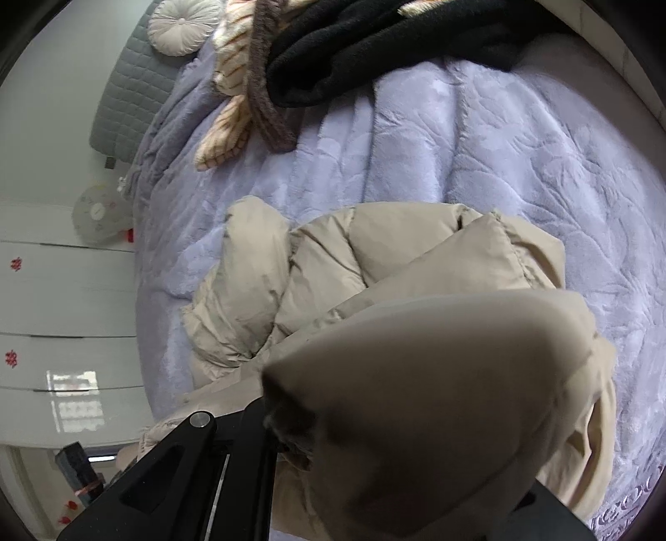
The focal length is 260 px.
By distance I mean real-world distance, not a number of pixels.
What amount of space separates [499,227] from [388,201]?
88 mm

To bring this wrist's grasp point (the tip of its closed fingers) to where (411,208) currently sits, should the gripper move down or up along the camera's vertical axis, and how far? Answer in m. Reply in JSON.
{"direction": "up", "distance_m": 0.084}

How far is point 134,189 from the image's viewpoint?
897 mm

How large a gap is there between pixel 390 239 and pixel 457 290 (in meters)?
0.06

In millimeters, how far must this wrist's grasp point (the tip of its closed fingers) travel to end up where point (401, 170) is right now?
129

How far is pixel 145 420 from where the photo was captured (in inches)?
53.26

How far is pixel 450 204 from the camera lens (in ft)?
0.44

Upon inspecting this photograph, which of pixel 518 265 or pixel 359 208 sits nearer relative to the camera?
pixel 518 265

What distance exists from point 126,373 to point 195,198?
5.649 feet

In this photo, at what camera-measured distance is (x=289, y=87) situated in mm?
212

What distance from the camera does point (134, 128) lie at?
86.9 cm

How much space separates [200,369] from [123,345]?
1.84m

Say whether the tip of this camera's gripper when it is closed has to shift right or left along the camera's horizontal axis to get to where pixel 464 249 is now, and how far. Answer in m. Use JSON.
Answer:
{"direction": "right", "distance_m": 0.061}

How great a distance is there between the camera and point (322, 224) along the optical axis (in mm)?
191

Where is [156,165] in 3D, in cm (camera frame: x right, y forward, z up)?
(-65.0, 73.2, 45.5)

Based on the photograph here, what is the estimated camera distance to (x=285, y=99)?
0.721ft

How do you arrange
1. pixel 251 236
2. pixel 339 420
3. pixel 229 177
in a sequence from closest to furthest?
pixel 339 420 < pixel 251 236 < pixel 229 177

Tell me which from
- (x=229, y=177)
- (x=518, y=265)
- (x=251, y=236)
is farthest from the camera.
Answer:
(x=229, y=177)

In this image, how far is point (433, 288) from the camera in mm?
108

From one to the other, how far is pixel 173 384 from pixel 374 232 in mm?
701

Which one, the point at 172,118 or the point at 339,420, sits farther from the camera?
the point at 172,118

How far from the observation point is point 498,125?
0.387 ft

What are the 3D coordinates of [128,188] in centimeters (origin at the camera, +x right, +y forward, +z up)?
(-97.2, 90.0, 47.4)

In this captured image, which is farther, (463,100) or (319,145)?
(319,145)

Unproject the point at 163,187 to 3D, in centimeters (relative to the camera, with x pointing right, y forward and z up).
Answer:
(-60.0, 74.8, 36.0)

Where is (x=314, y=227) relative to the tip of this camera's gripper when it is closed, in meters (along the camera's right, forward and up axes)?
(-0.012, 0.065, 0.081)

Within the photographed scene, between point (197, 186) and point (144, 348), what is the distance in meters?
0.74
